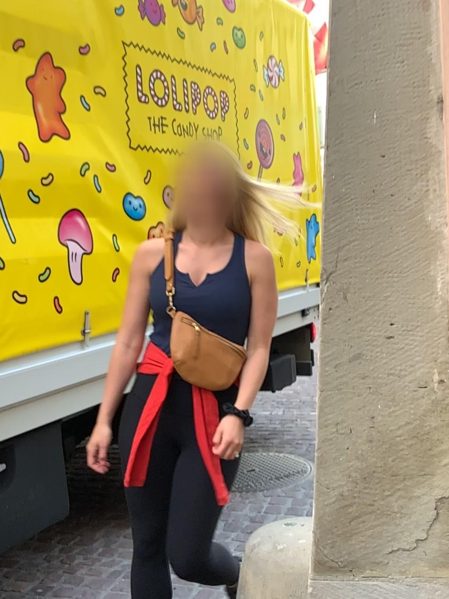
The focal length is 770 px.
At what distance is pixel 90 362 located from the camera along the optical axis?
3.05m

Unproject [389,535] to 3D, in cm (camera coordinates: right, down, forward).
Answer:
(24, 35, 113)

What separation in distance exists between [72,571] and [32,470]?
1.97 feet

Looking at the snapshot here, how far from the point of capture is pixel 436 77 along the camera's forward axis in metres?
1.11

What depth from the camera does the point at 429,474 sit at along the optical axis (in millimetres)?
1124

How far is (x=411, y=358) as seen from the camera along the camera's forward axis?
1.13 m

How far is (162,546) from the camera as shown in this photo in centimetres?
218

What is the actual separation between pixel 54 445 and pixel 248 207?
50.1 inches

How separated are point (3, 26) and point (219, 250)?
1158 mm

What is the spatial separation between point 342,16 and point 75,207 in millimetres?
1914

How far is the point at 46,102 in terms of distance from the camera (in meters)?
2.78

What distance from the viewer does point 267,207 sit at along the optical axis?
2197 mm

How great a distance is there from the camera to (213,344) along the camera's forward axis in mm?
2061

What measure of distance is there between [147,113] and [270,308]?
151 cm

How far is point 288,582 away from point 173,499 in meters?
0.44

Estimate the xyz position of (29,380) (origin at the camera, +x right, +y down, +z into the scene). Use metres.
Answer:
(-0.67, 0.28, 2.68)

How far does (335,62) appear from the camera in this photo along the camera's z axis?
1175 mm

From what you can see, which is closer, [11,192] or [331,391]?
[331,391]

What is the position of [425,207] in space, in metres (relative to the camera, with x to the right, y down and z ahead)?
(0.30, -0.14, 1.13)
